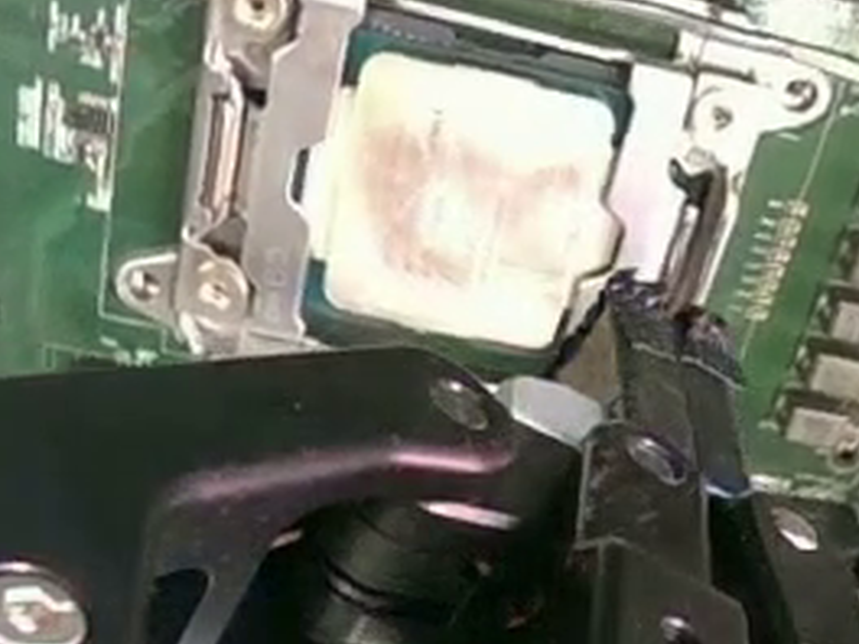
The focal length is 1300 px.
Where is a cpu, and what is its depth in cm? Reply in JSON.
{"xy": [463, 213], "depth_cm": 19.8}
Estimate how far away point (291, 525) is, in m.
0.097
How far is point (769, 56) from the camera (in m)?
0.195
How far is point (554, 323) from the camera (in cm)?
21.0
